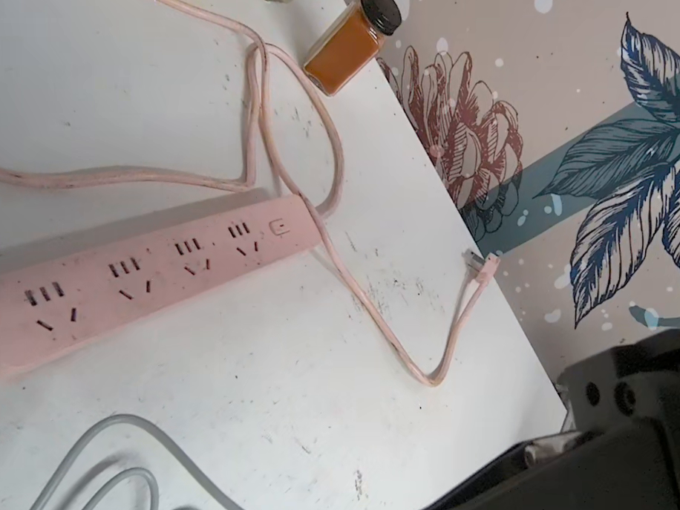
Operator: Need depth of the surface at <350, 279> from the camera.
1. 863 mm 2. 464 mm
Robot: 2
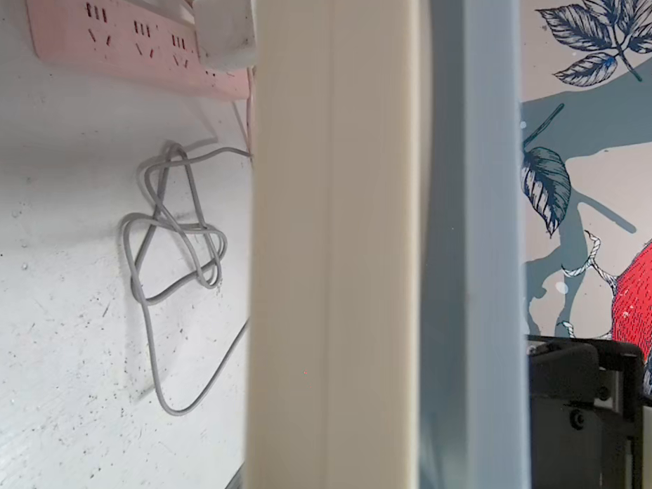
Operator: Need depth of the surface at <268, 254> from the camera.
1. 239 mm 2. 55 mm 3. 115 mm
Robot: 2
